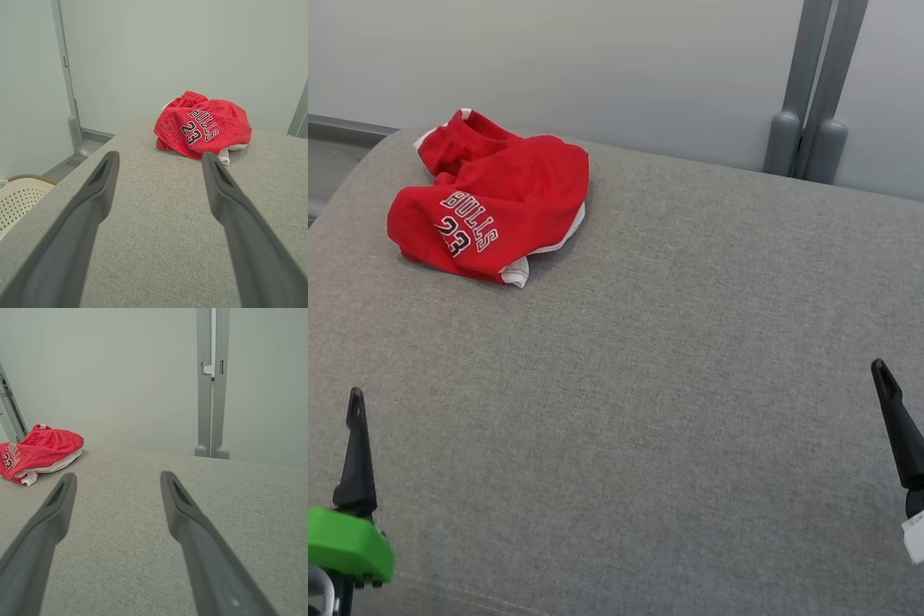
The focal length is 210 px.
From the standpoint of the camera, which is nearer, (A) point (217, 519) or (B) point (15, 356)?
(A) point (217, 519)

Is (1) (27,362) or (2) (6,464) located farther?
(1) (27,362)

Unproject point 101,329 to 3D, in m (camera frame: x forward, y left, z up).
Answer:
(0.701, 0.179, 0.458)

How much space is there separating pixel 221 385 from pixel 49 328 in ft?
2.257

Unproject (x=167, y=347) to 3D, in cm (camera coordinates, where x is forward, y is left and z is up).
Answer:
(65.8, -3.9, 34.9)

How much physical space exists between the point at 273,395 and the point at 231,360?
0.143m

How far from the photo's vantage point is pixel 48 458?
1.347 feet

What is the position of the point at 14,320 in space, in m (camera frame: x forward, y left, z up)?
(0.809, 0.603, 0.628)

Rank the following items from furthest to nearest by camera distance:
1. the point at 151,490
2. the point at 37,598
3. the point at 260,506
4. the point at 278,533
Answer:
the point at 151,490
the point at 260,506
the point at 278,533
the point at 37,598

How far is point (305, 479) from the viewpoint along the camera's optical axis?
0.363 m

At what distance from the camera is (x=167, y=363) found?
680 mm

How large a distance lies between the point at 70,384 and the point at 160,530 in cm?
81.3

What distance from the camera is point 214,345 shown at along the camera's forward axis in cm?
61.4

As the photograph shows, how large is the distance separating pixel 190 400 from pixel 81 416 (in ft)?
1.614

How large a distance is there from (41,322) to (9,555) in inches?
40.00

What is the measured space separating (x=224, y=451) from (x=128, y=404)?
1.236ft

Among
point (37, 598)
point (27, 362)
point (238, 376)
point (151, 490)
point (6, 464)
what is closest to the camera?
point (37, 598)

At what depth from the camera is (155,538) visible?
0.268 meters

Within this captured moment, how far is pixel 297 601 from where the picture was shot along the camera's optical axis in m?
0.202

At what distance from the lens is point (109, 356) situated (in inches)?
29.14

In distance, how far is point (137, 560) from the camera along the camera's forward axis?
9.56 inches

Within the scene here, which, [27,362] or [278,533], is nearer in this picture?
[278,533]

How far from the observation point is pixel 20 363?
0.920 m
